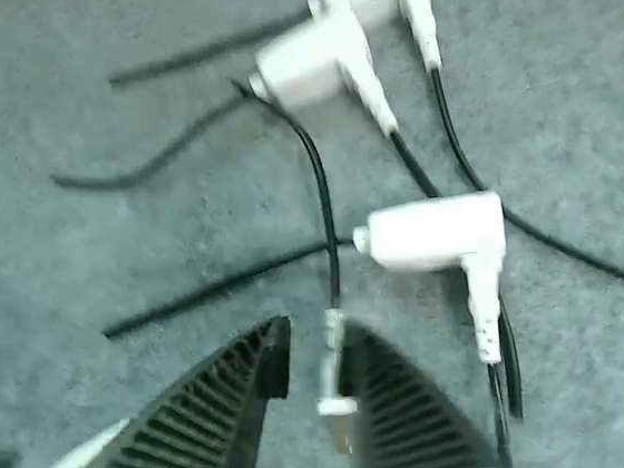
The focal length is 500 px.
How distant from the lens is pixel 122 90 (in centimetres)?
28.4

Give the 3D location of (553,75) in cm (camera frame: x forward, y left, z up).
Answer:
(21.2, -10.3, 6.8)

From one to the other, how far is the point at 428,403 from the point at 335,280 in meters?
0.121

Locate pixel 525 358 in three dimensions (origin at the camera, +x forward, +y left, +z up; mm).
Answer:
(185, -80, -46)

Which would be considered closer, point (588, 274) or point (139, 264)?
point (588, 274)

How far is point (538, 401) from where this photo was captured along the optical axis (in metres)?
0.180

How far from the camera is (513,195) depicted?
20.3 cm

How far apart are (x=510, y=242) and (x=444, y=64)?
0.089m

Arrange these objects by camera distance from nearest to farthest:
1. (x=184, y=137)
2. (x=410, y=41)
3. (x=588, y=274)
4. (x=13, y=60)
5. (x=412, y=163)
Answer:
(x=588, y=274) < (x=412, y=163) < (x=410, y=41) < (x=184, y=137) < (x=13, y=60)

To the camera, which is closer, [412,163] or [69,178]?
[412,163]

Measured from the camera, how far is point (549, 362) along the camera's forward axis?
7.17 inches

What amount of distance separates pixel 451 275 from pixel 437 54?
99mm

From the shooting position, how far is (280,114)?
0.812 ft

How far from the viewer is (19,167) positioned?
11.44 inches

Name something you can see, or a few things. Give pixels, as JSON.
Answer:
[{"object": "thin black cord", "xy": [333, 273]}]

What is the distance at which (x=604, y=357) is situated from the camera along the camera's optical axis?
17.7 centimetres

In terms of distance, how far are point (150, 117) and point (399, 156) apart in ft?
0.450

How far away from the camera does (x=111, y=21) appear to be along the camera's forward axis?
0.993ft
